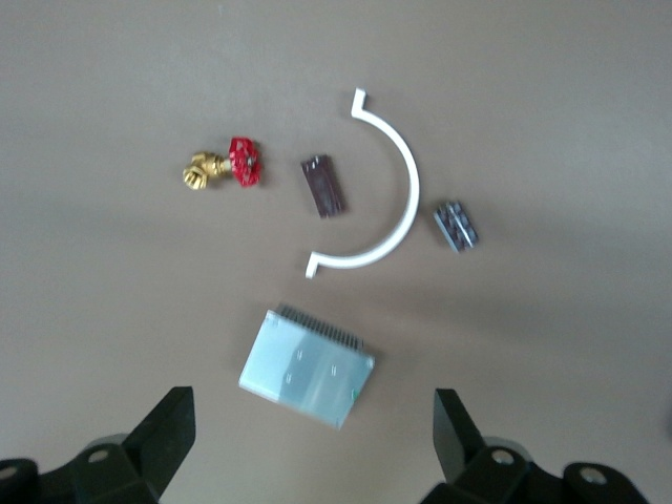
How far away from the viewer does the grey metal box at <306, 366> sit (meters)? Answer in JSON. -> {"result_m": 0.456}
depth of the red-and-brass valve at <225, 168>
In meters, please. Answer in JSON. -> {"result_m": 0.417}
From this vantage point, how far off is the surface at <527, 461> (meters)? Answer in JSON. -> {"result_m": 0.105}
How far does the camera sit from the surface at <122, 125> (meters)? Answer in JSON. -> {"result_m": 0.444}
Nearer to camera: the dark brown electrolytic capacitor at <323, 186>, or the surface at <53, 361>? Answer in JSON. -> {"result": "dark brown electrolytic capacitor at <323, 186>"}
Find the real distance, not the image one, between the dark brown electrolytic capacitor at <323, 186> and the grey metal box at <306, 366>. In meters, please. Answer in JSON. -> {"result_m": 0.201}
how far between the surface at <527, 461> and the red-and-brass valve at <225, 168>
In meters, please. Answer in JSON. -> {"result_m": 0.382}
